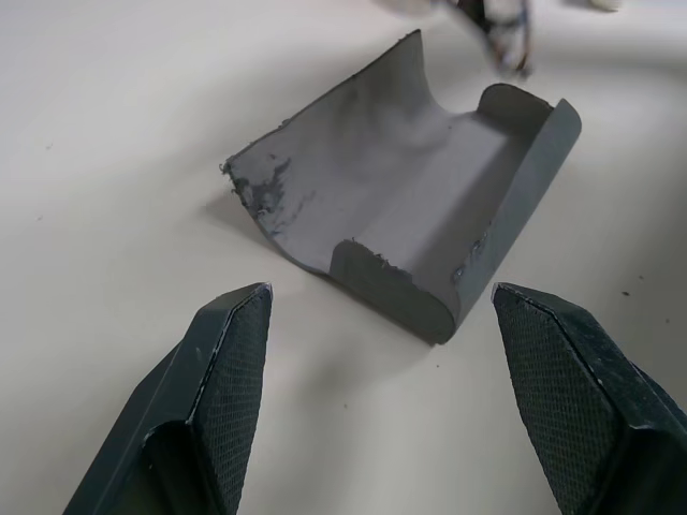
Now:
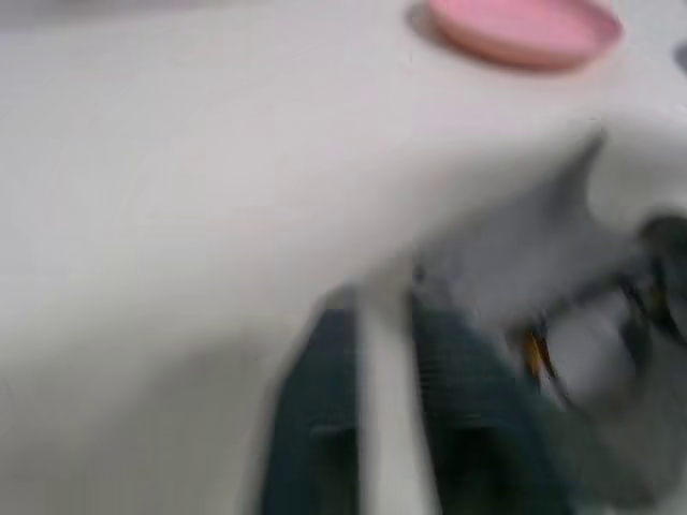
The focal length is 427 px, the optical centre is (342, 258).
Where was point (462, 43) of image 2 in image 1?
out of view
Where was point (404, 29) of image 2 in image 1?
out of view
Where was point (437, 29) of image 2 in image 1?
out of view
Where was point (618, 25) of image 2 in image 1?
out of view
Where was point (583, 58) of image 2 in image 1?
out of view
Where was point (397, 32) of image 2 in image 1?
out of view
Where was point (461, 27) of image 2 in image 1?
out of view
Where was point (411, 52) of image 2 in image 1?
out of view
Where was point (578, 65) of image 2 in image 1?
out of view
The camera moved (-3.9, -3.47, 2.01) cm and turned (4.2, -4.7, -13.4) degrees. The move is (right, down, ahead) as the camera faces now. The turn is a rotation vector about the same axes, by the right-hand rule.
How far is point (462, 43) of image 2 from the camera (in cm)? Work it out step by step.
In image 1: out of view, so can't triangulate
Depth by eye ≈ 37.3 cm
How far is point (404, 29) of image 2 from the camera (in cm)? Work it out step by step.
In image 1: out of view, so can't triangulate
Depth by eye ≈ 40.2 cm
